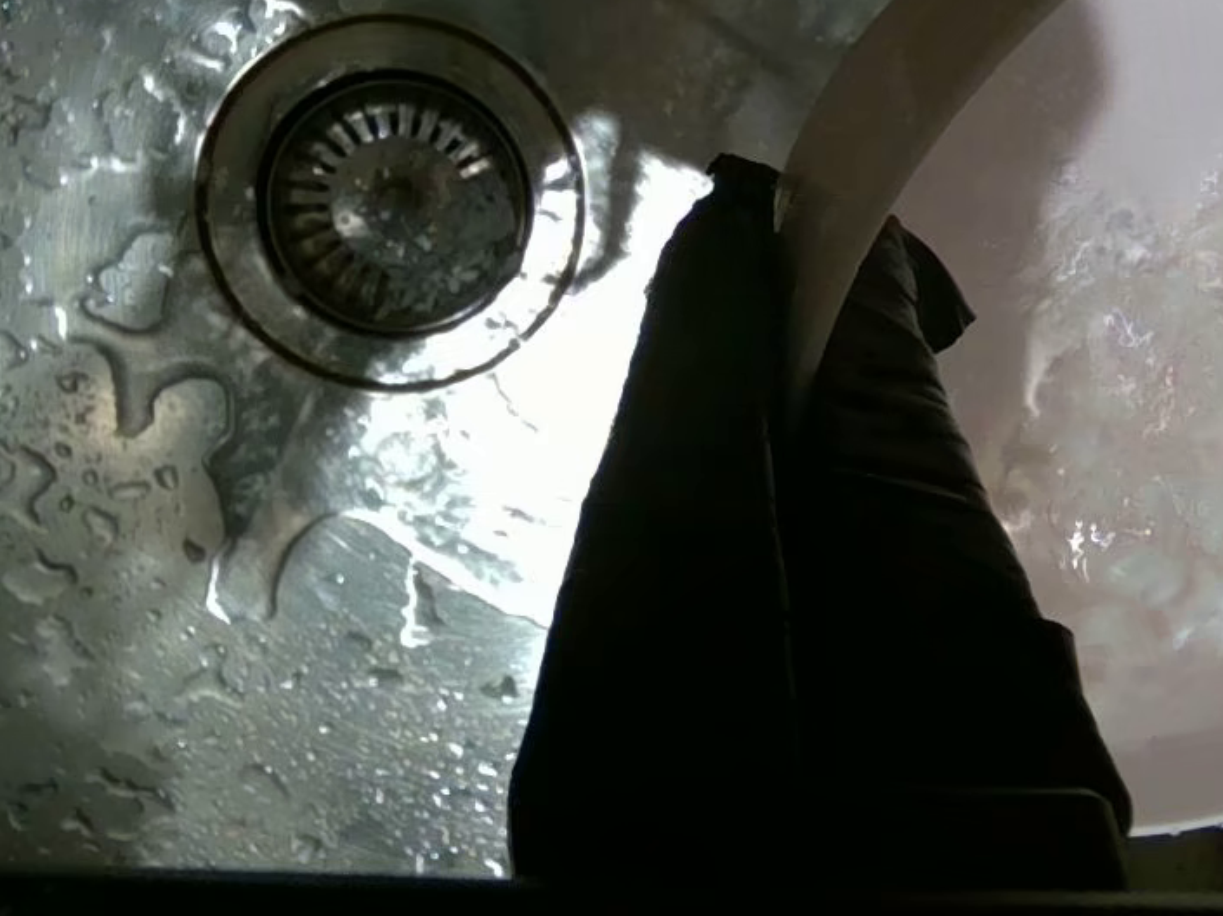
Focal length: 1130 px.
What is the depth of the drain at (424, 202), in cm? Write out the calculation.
Physical size: about 11.9 cm
Edge pixels: (198, 202), (583, 202)
Size in pixels = 583 - 198 = 385 px
Depth = focal length * physical size / size in pixels = 1130 * 11.9 / 385 = 34.9 cm
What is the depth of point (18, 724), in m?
0.374
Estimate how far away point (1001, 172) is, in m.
0.159
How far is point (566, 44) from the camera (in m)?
0.355
